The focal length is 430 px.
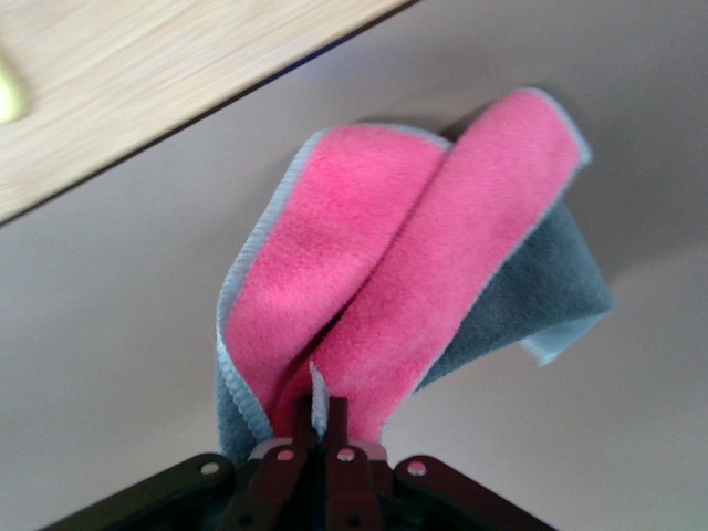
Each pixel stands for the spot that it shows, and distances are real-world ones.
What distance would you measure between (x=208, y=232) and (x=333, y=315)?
9.8 centimetres

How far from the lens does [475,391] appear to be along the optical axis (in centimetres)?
27.3

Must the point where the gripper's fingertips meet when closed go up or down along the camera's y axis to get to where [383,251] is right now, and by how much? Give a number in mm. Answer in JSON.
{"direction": "up", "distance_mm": 66}

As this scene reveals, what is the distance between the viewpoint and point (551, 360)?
0.849ft

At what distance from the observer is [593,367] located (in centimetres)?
26.3

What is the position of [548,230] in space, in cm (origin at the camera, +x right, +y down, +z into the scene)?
(9.2, -1.8, 20.5)

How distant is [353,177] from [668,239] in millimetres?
174

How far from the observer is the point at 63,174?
20.4 centimetres

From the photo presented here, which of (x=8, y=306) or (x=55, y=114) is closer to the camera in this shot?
(x=55, y=114)

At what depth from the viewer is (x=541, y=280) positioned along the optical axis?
0.208m

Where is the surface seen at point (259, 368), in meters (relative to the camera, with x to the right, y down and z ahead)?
(-0.036, 0.038, 0.160)

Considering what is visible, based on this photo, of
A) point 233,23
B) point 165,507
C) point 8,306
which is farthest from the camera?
point 8,306

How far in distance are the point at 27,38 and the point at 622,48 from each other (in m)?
0.256

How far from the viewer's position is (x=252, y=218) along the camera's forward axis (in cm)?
22.5

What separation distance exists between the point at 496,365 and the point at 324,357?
145 mm

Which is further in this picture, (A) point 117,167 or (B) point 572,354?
(B) point 572,354

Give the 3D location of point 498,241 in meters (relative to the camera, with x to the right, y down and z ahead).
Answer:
(0.058, -0.011, 0.176)

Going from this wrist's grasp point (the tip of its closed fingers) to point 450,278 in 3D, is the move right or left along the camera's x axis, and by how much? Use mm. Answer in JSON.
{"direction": "right", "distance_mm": 48}

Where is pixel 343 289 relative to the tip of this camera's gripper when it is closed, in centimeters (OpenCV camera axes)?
(0.5, -5.1, 0.8)

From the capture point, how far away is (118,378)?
0.273 m

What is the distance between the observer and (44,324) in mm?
256

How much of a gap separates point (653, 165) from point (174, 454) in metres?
0.344

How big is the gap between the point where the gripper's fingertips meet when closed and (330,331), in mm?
35

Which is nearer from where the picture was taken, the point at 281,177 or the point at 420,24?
the point at 420,24

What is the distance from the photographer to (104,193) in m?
0.221

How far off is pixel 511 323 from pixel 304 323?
0.106 m

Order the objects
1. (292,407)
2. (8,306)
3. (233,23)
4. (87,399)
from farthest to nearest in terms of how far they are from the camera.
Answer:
(87,399), (8,306), (233,23), (292,407)
